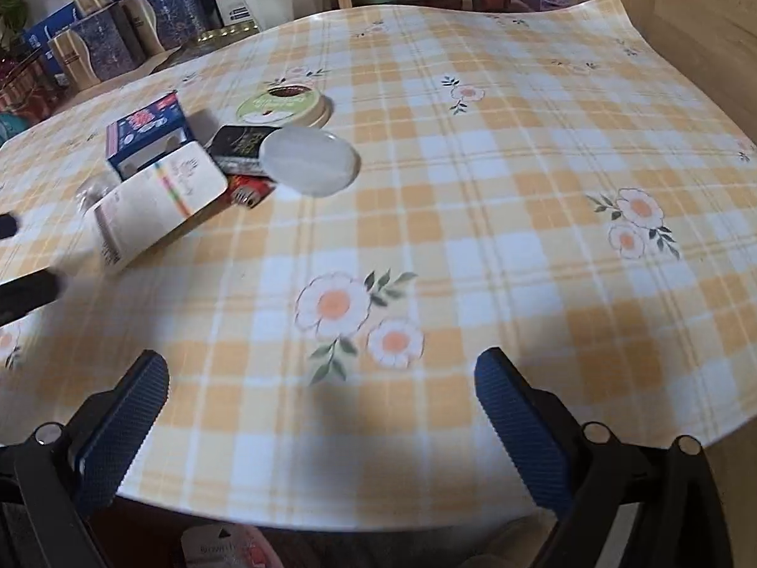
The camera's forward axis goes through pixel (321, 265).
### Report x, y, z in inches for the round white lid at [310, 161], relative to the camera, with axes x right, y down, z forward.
(-0.4, -2.3, 10.0)

